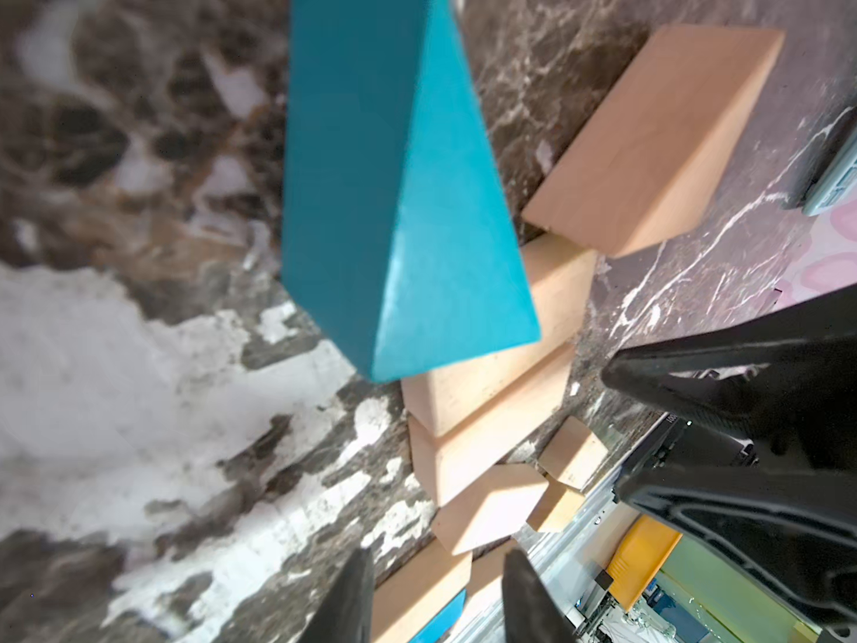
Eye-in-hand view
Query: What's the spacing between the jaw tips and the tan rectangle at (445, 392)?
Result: Something like 1.6 inches.
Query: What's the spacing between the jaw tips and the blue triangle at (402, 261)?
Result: Something like 3.1 inches.
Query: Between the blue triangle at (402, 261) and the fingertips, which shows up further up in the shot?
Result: The blue triangle at (402, 261) is further up in the shot.
